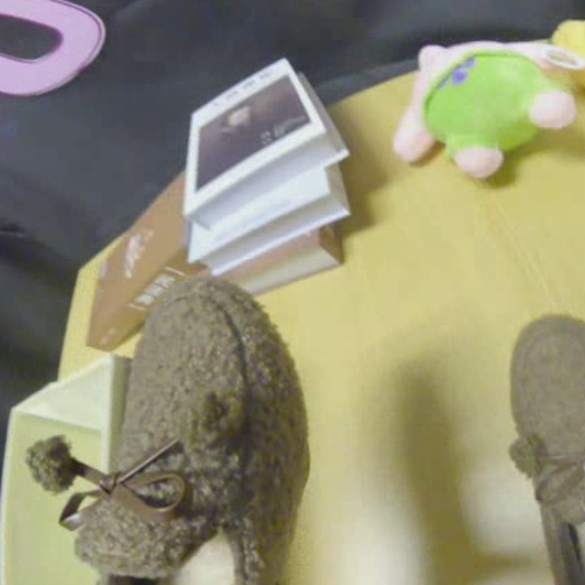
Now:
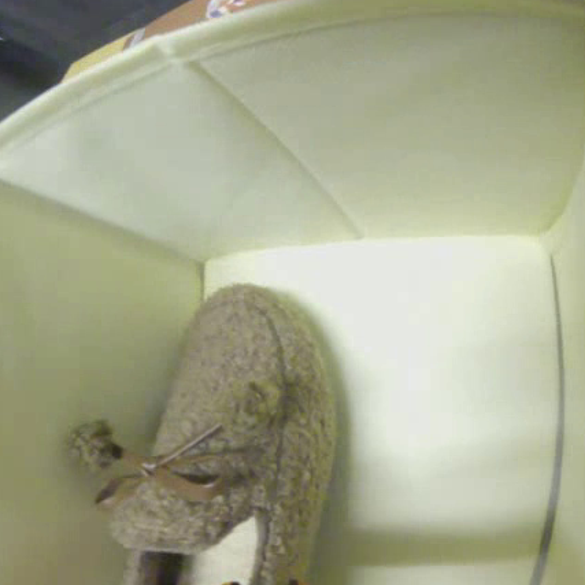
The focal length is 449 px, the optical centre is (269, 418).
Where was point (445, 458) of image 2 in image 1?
hidden
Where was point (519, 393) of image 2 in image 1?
hidden
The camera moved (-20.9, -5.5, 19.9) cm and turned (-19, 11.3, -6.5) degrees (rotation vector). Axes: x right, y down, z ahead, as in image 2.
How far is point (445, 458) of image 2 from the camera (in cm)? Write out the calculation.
Same point in image 1: hidden, so can't triangulate
Depth ≈ 20.0 cm
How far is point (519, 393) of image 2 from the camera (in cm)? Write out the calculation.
Same point in image 1: hidden, so can't triangulate
Depth ≈ 18.3 cm
